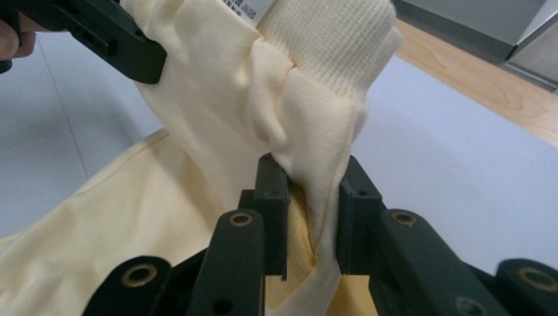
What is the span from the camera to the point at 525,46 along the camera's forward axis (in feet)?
4.080

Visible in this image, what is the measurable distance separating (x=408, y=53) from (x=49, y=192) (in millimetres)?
375

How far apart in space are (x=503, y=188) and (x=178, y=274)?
8.96 inches

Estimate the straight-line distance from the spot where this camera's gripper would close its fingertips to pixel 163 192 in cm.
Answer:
11.1

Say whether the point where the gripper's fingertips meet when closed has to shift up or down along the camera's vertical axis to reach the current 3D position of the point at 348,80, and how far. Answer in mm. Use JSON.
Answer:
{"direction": "up", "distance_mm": 29}

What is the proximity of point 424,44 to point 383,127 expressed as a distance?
0.180 meters

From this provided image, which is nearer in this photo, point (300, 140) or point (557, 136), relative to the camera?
point (300, 140)

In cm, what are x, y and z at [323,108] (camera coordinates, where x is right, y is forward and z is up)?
(1.3, 8.1, 1.4)

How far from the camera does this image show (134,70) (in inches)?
4.20

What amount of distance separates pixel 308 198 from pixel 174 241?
112 millimetres

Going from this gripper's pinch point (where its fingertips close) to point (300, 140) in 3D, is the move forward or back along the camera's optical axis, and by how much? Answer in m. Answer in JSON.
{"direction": "back", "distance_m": 0.026}

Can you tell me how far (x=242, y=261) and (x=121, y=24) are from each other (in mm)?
103

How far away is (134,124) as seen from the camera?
9.72 inches

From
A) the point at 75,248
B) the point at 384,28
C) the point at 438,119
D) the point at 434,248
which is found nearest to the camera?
the point at 434,248

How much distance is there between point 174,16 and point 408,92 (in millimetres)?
226

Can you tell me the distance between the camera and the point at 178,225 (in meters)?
0.173

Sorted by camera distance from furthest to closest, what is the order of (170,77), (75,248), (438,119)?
1. (438,119)
2. (75,248)
3. (170,77)

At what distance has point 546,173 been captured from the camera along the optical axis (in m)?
0.208

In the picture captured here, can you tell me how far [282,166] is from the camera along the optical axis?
3.64 inches

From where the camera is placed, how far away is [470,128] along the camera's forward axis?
234 millimetres

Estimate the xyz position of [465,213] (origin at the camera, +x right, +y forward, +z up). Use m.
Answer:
(0.125, 0.190, -0.038)

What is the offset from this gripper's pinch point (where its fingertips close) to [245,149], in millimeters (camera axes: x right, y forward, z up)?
(-22, 1, 10)

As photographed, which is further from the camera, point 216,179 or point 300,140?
point 216,179

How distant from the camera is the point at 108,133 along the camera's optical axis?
24.1 cm

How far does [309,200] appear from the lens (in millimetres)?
88

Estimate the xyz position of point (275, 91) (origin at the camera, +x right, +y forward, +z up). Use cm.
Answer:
(-0.1, 8.9, 2.0)

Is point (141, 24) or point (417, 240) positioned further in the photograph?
point (141, 24)
